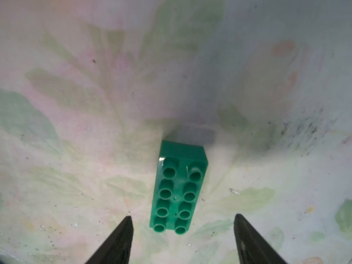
- Robot, how far up or down in your own frame do you need to shift to line up with the green brick at (180, 189)?
- 1.5 cm up
- How far ahead along the tool axis is the green brick at (180, 189) from the TCP?
- about 1.0 cm
